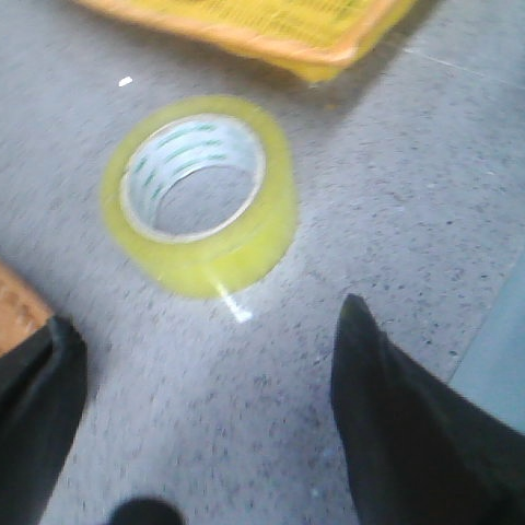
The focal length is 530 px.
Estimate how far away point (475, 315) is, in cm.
27.4
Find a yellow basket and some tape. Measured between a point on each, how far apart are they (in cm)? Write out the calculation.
Yellow basket: pixel (295, 26), depth ≈ 37.5 cm
Tape: pixel (198, 133), depth ≈ 33.0 cm
Difference across the image ≈ 10.6 cm
Depth difference = 37.5 - 33.0 = 4.5 cm
Distance = √(difference across the image² + depth difference²) = √(10.6² + 4.5²) = 11.5 cm
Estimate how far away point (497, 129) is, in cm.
31.9
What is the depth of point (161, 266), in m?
0.283
